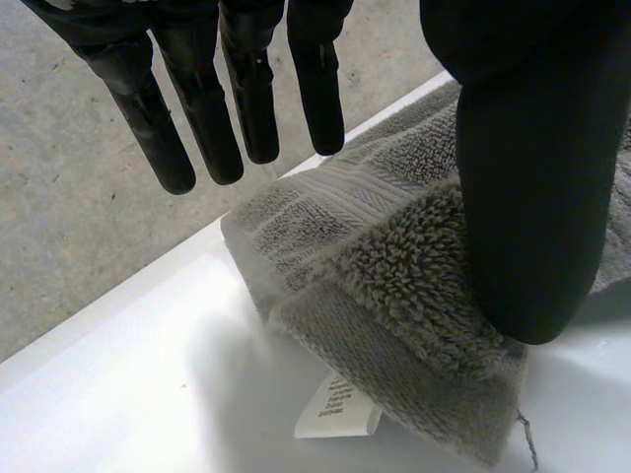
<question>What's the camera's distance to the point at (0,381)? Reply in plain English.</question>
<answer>Maybe 397 millimetres.</answer>
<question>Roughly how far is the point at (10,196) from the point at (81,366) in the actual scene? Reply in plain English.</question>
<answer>About 236 millimetres apart.</answer>
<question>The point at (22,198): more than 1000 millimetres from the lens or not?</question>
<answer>no</answer>
